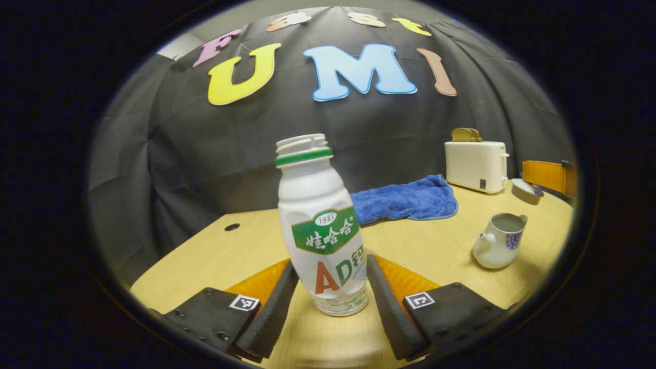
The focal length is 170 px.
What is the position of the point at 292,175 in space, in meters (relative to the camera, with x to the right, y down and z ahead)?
(-0.021, -0.007, 0.095)

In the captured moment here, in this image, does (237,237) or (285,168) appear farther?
(237,237)

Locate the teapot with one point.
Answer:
(499, 241)

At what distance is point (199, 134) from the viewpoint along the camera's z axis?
1.507ft

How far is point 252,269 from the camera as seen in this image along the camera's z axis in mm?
249

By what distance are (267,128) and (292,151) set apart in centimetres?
44.5

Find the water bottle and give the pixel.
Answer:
[323, 225]

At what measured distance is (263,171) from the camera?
51.3 centimetres

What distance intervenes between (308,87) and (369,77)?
0.20 m

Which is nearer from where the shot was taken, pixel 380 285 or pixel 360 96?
pixel 380 285

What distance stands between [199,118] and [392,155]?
745 mm

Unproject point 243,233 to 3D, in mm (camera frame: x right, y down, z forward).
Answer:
(-252, 160, 420)

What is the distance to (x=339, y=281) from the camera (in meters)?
0.10

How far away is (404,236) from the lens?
10.87 inches

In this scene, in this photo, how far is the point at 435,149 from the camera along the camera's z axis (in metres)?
0.47

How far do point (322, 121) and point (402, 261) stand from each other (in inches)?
17.60

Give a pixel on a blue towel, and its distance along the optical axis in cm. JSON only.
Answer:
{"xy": [405, 200], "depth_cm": 38.2}

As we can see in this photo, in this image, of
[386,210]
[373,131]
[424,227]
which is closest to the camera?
[424,227]

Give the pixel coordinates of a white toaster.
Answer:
(476,166)

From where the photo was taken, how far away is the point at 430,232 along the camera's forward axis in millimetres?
264

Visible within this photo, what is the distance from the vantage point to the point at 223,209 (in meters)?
0.58

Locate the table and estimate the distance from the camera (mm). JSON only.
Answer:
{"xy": [225, 251], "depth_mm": 322}
